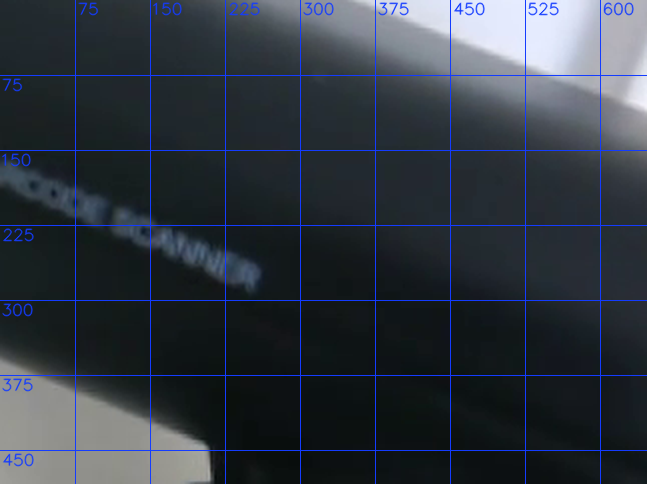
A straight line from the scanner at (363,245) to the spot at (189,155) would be 1.5 centimetres long.
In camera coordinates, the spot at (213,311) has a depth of 7.5 centimetres.
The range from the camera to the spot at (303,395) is 7.6 centimetres.
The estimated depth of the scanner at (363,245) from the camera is 7.3 centimetres.
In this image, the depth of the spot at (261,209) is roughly 7.4 centimetres.
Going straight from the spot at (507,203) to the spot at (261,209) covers 1.9 centimetres.
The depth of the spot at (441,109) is 7.9 centimetres.
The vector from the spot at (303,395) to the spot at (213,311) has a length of 0.9 centimetres.
